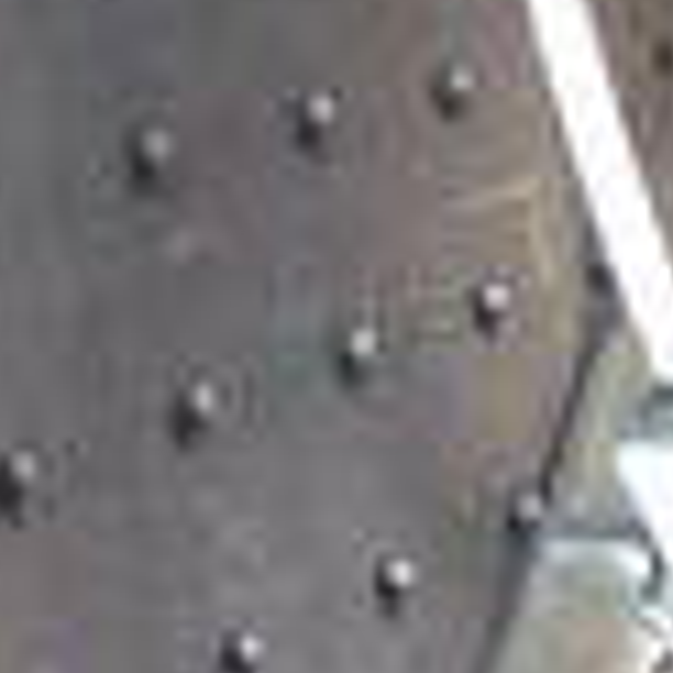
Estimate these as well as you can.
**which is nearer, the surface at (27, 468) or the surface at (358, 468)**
It looks like the surface at (27, 468) is nearer.

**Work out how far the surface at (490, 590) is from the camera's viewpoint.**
The camera is 16.7 centimeters from the surface at (490, 590).

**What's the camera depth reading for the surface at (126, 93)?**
Depth: 14.2 centimeters.

